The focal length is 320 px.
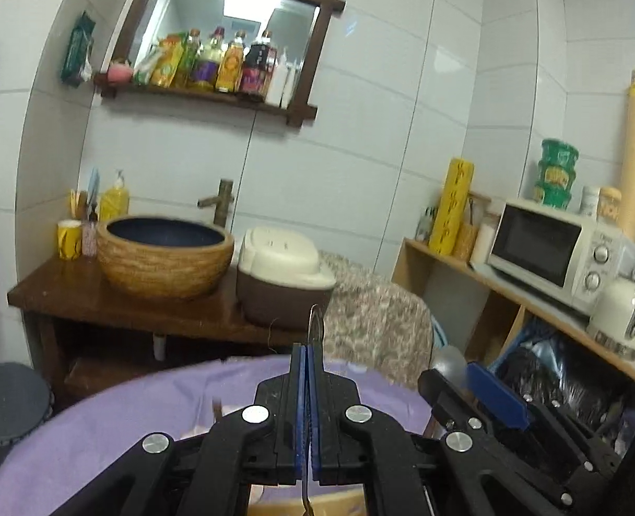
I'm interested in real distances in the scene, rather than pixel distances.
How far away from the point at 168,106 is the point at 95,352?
2.730ft

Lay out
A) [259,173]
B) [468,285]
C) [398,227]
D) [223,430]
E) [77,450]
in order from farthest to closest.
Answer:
1. [398,227]
2. [468,285]
3. [259,173]
4. [77,450]
5. [223,430]

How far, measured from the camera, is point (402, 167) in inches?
48.17

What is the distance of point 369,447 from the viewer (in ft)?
0.22

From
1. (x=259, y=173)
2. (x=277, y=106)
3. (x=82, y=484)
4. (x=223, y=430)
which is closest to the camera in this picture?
(x=223, y=430)

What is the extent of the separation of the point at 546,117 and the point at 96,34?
160.4 centimetres

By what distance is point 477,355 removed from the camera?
1064mm

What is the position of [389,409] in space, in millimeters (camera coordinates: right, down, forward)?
(127, 260, 499)

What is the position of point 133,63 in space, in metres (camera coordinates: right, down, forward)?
(-0.619, -0.675, 0.813)

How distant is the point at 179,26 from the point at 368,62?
2.326 feet

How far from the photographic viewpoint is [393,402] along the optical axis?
518mm

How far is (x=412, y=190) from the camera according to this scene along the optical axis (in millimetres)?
1268

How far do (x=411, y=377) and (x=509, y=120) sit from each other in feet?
3.38

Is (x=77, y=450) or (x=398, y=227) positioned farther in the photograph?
(x=398, y=227)

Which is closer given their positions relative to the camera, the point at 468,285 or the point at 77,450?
the point at 77,450

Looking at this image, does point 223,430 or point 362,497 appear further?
point 362,497

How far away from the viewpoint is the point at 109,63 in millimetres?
752

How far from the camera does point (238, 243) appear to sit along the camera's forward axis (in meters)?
1.10

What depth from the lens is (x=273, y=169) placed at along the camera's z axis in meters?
1.08

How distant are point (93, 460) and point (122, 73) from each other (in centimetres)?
100.7

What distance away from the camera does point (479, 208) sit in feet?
3.56

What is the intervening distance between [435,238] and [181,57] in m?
1.08

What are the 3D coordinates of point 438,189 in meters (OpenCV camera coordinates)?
(0.526, -0.298, 1.306)
